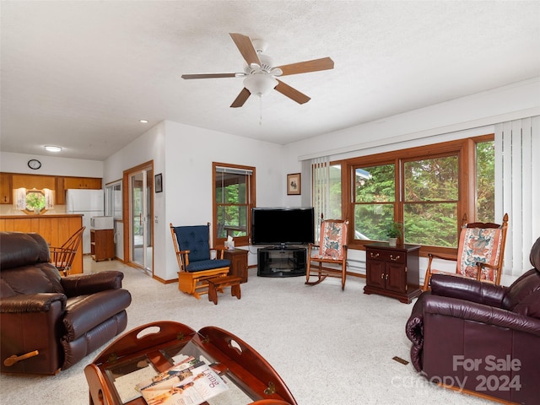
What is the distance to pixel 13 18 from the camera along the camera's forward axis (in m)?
2.10

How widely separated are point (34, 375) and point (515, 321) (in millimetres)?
3300

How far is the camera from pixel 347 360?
228cm

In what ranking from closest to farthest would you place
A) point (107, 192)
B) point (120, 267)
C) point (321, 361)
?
point (321, 361), point (120, 267), point (107, 192)

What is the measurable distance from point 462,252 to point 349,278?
76.6 inches

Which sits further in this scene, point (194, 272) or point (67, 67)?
point (194, 272)

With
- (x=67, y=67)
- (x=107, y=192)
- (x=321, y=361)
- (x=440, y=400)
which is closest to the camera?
(x=440, y=400)

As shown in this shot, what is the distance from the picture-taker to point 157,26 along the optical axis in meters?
2.21

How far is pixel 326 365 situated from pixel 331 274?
2650 mm

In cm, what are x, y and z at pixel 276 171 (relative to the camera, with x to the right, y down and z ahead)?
(14, -69, 629)

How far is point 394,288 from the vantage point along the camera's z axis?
3.80 metres

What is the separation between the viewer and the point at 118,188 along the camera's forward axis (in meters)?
7.00

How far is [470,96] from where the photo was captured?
3.62 m

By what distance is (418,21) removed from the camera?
2.19 meters

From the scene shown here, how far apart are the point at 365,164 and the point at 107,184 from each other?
22.0 ft

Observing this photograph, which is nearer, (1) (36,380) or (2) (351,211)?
(1) (36,380)

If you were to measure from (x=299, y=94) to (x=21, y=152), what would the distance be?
757 cm

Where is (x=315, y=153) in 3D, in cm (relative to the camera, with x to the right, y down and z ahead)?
(91, -97, 564)

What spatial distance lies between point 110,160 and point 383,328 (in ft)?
24.4

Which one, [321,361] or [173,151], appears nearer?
[321,361]

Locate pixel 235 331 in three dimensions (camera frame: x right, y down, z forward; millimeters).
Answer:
(-341, 1283, 2801)

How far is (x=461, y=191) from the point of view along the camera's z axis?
3850 mm

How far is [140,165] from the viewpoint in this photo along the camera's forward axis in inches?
217
